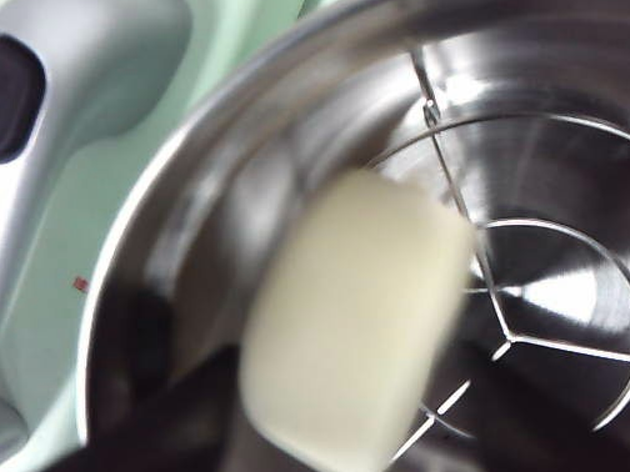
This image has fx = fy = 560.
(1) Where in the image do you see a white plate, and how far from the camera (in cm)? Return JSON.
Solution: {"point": null, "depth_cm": null}
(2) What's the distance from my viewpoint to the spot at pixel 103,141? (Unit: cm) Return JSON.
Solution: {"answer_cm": 14.0}
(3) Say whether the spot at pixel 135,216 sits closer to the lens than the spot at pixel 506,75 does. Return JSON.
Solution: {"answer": true}
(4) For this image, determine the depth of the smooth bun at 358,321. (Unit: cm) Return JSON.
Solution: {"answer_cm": 10.2}
